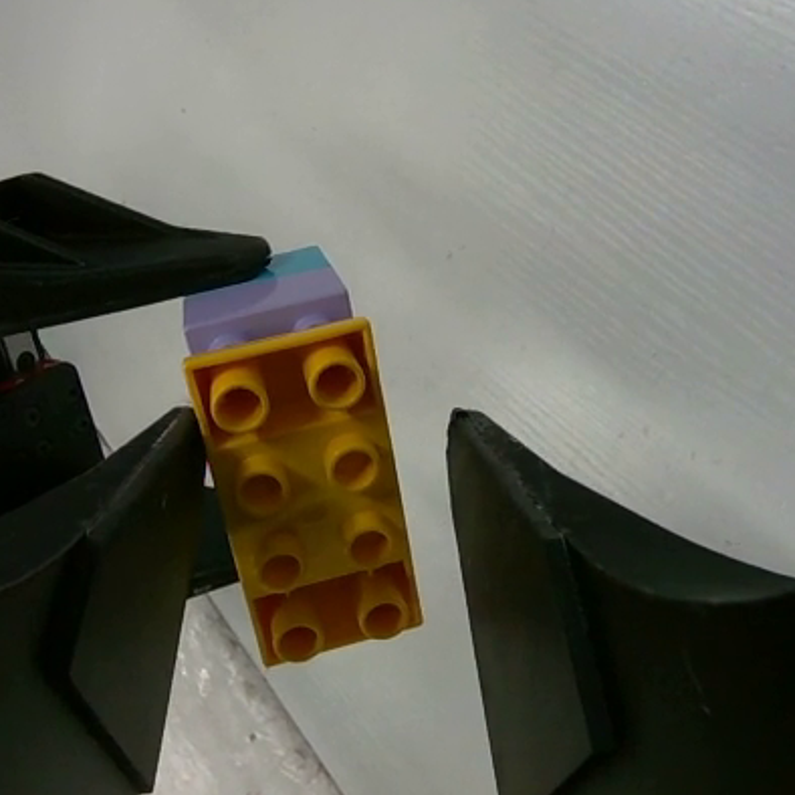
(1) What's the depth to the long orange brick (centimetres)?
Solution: around 14.0cm
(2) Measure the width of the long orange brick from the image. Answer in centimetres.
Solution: around 3.1cm
